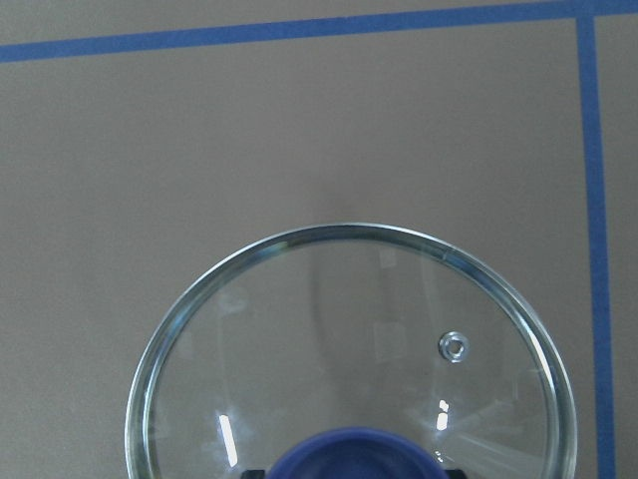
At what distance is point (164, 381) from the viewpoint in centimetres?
21.1

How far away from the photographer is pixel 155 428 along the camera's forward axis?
0.205 m

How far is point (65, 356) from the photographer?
27.6 cm

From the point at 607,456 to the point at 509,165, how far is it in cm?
17.6

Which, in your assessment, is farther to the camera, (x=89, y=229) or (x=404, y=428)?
(x=89, y=229)

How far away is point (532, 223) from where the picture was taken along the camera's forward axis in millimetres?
261

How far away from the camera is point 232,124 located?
0.871 ft

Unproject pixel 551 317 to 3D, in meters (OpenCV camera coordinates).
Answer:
(0.132, 0.043, 0.263)

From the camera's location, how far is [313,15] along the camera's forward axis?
261mm

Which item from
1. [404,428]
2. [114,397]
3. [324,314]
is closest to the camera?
[404,428]

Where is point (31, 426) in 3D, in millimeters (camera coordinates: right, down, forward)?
(-174, 112, 279)

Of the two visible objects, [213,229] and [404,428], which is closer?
[404,428]

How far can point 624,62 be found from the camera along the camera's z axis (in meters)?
0.256

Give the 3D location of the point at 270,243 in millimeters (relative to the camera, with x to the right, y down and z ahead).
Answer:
(-21, 1, 200)

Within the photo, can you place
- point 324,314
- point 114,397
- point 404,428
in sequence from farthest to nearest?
point 114,397 → point 324,314 → point 404,428

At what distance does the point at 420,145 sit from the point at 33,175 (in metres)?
0.226

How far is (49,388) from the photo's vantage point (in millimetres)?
277

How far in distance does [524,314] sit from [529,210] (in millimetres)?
86

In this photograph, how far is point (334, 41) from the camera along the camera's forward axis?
0.261 metres

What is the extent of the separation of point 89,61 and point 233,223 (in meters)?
0.125

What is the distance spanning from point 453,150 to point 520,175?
0.040 meters

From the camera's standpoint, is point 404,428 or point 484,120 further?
point 484,120
